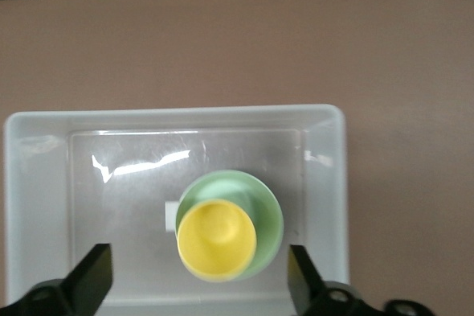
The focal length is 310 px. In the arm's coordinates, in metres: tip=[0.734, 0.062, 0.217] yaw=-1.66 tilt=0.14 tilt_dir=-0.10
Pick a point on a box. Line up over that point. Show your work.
Box: pixel (173, 112)
Where the gripper would land: (209, 217)
Offset right in the image: about -0.031 m
Offset up in the image: about 0.104 m
Image right, in the arm's axes = (cos(yaw), sin(yaw)) = (cos(-1.66), sin(-1.66)) = (-0.089, -0.996)
Image up, in the arm's axes = (-sin(yaw), cos(yaw)) = (0.996, -0.089)
Move = offset right * image right + offset up * image up = -0.031 * (-0.089, -0.996) + 0.104 * (0.996, -0.089) = (0.106, 0.022) m
Target = tip + move = (0.734, 0.062) + (0.106, 0.022) = (0.840, 0.084) m
Length of the move = sqrt(0.106^2 + 0.022^2) = 0.108 m
Lined up before moving (within 0.02 m)? 0.108 >= 0.02, so no
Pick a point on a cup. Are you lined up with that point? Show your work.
Cup: pixel (217, 239)
Where the gripper would land: (209, 217)
Offset right in the image: about 0.008 m
Offset up in the image: about -0.021 m
Image right, in the arm's axes = (cos(yaw), sin(yaw)) = (cos(-1.66), sin(-1.66)) = (-0.089, -0.996)
Image up, in the arm's axes = (-sin(yaw), cos(yaw)) = (0.996, -0.089)
Move = offset right * image right + offset up * image up = 0.008 * (-0.089, -0.996) + (-0.021) * (0.996, -0.089) = (-0.022, -0.006) m
Target = tip + move = (0.734, 0.062) + (-0.022, -0.006) = (0.712, 0.056) m
Length of the move = sqrt((-0.022)^2 + (-0.006)^2) = 0.023 m
Lined up (within 0.02 m)? 0.023 >= 0.02, so no
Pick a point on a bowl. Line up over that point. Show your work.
Bowl: pixel (269, 208)
Where the gripper would land: (209, 217)
Offset right in the image: about 0.065 m
Offset up in the image: about 0.004 m
Image right, in the arm's axes = (cos(yaw), sin(yaw)) = (cos(-1.66), sin(-1.66)) = (-0.089, -0.996)
Image up, in the arm's axes = (-sin(yaw), cos(yaw)) = (0.996, -0.089)
Move = offset right * image right + offset up * image up = 0.065 * (-0.089, -0.996) + 0.004 * (0.996, -0.089) = (-0.002, -0.065) m
Target = tip + move = (0.734, 0.062) + (-0.002, -0.065) = (0.732, -0.003) m
Length of the move = sqrt((-0.002)^2 + (-0.065)^2) = 0.065 m
Lined up before moving (within 0.02 m)? 0.065 >= 0.02, so no
